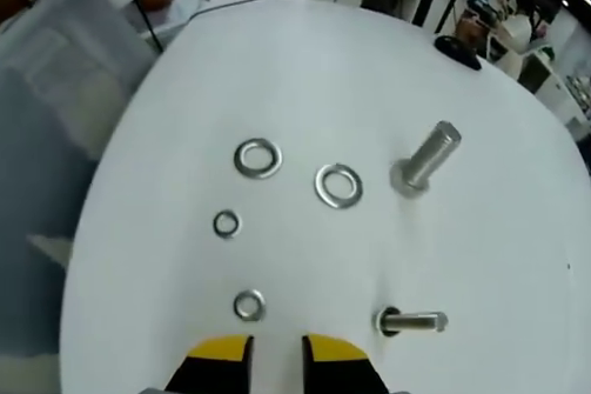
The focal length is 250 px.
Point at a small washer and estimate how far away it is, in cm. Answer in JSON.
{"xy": [254, 144], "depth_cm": 18.3}
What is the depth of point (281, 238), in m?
0.158
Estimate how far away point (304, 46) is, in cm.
23.9
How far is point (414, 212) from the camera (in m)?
0.166
